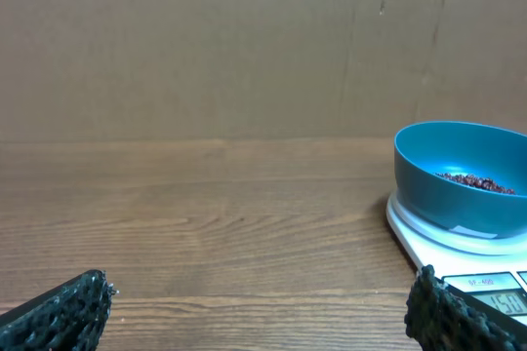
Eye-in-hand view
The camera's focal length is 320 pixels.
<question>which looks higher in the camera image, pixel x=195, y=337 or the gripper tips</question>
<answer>The gripper tips.</answer>
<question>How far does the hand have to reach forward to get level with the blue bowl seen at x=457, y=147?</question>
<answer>12.0 inches.</answer>
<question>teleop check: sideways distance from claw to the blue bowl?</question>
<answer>Right 9.6 inches.</answer>
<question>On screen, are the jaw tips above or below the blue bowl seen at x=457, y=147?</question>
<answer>Below.</answer>
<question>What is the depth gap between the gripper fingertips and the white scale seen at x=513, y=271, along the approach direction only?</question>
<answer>6.0 inches.</answer>
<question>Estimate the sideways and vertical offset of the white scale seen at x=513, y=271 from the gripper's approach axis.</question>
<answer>Right 9.1 inches and down 5.3 inches.</answer>
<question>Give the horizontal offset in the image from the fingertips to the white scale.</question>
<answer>Right 9.1 inches.</answer>
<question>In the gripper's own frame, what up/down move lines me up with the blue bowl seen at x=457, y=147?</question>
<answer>Down 2.8 inches.</answer>
